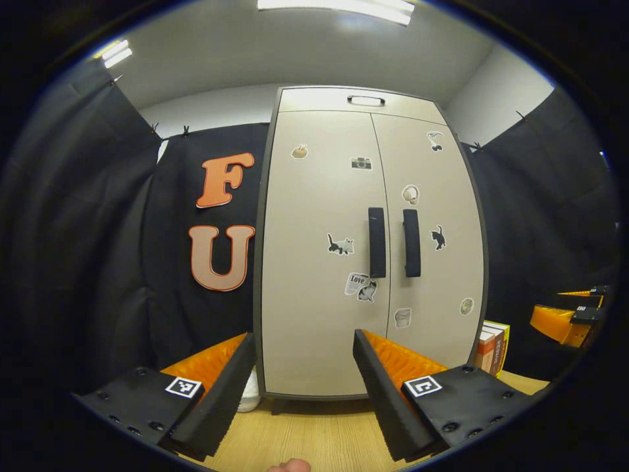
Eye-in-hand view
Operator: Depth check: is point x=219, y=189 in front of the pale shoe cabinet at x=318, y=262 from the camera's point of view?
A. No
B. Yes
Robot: A. No
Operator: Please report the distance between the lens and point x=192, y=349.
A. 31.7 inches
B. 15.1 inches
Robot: A. 31.7 inches
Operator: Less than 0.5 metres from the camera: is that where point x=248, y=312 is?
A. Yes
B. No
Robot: B. No
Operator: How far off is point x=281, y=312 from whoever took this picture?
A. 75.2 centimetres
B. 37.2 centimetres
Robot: B. 37.2 centimetres
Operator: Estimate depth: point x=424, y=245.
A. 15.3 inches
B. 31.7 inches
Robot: A. 15.3 inches
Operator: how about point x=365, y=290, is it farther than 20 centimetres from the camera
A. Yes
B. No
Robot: A. Yes
